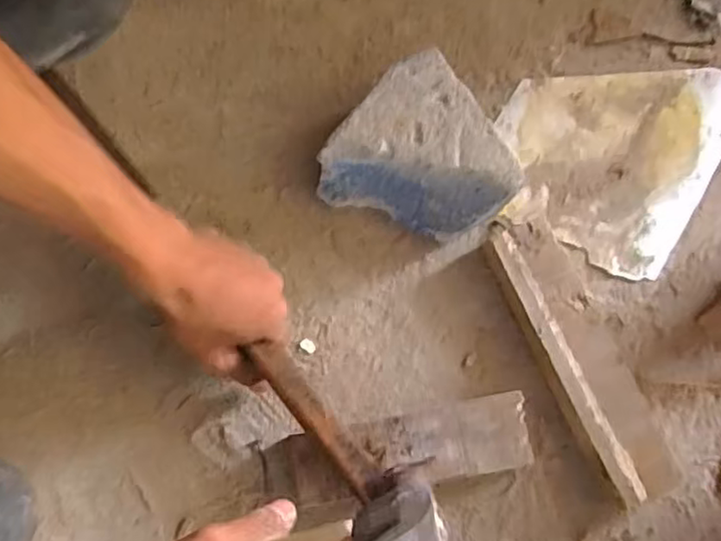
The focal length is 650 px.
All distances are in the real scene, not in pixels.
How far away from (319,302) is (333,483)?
0.141 metres

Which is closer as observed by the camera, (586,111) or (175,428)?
(175,428)

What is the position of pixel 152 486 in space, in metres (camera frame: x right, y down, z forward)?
(-0.157, 0.162, 0.473)

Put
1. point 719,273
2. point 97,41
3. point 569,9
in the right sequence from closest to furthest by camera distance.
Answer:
point 97,41, point 719,273, point 569,9

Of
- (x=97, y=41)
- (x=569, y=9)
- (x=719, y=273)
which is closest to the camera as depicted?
(x=97, y=41)

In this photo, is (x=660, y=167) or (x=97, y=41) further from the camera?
(x=660, y=167)

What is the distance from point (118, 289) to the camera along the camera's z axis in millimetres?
514

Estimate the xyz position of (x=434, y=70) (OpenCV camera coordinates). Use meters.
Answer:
(0.055, -0.151, 0.498)

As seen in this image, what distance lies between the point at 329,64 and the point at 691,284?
0.352m

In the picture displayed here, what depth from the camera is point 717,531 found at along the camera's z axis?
50.3 cm

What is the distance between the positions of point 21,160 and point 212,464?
0.273 meters

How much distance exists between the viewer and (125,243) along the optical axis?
371 millimetres

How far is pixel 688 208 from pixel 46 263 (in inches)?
20.90

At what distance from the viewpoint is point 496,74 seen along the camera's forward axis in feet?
1.902

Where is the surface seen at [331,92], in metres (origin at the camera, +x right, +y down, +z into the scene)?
(-0.027, -0.157, 0.571)

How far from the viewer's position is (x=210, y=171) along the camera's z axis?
0.541 meters

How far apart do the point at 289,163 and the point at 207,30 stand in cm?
15.5

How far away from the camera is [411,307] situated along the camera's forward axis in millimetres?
527

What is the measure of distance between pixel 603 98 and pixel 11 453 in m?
0.568

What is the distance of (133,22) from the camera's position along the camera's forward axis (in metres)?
0.574

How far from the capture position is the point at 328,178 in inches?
20.21

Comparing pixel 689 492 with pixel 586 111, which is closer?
pixel 689 492

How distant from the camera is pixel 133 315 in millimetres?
504
